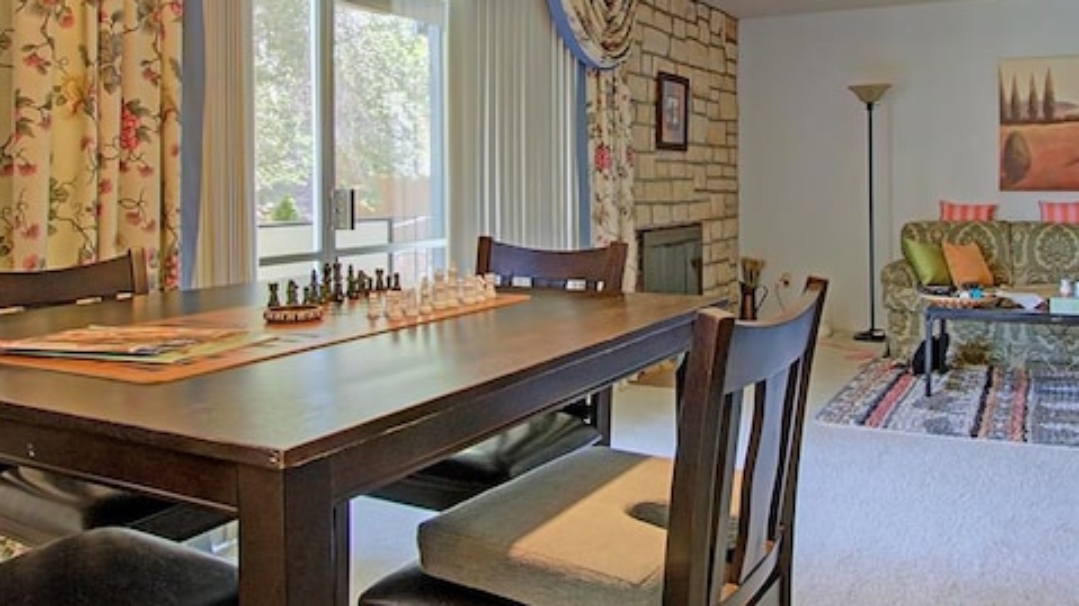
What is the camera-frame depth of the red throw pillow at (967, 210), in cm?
580.9
